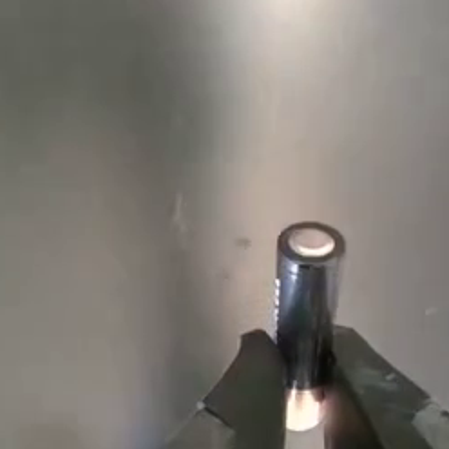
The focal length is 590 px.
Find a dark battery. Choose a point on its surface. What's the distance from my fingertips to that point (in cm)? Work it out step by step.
Where the fingertips would meet: pixel (287, 361), depth ~ 10.9 cm
Dark battery: pixel (308, 294), depth ~ 9.0 cm
Ahead = object depth - fingertip depth = 9.0 - 10.9 = -1.9 cm
Right of the fingertips ~ 0.1 cm
Down from the fingertips ~ -1.3 cm
Straight-line distance = sqrt(ahead**2 + right**2 + down**2) = sqrt((-1.9)**2 + 0.1**2 + (-1.3)**2) = 2.3 cm
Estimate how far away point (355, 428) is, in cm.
7.4
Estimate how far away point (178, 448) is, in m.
0.065
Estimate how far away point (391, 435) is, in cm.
6.8
